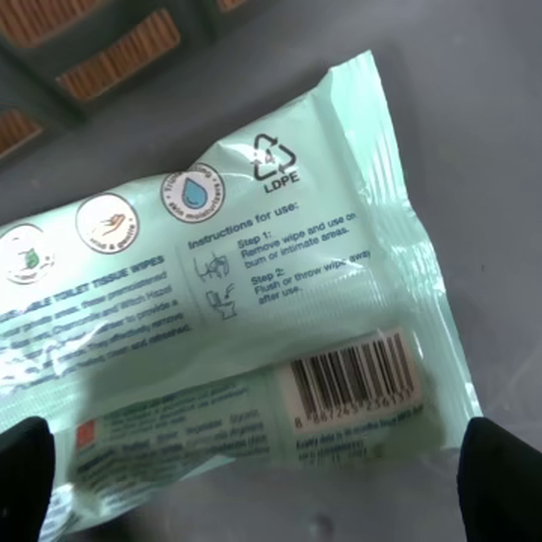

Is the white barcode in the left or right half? right
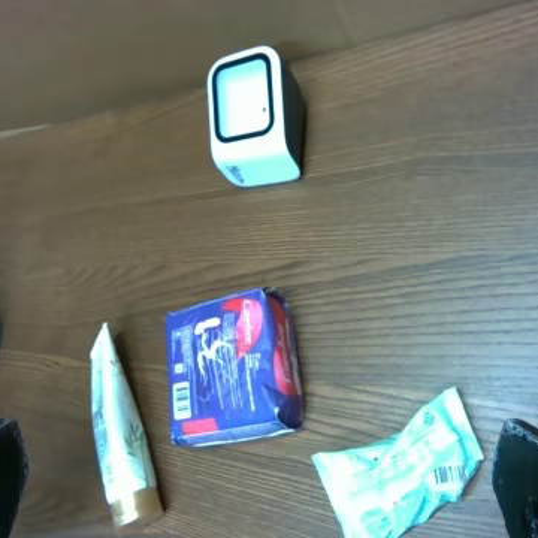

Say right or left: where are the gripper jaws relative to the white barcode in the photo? right
